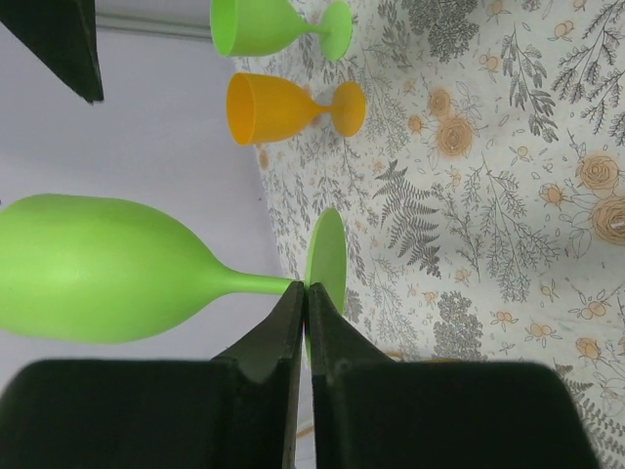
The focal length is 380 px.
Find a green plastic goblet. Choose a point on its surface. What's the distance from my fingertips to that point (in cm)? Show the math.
Where the fingertips would meet: pixel (305, 287), depth: about 14.9 cm
Green plastic goblet: pixel (246, 26), depth: about 42.5 cm
Forward = object depth - fingertip depth = 42.5 - 14.9 = 27.6 cm
Right of the fingertips: about -7.4 cm
Down from the fingertips: about -25.8 cm
Distance = sqrt(forward^2 + right^2 + down^2) = sqrt(27.6^2 + (-7.4)^2 + (-25.8)^2) = 38.5 cm
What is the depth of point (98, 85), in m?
0.216
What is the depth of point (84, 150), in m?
0.658
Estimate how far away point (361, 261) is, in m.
0.575
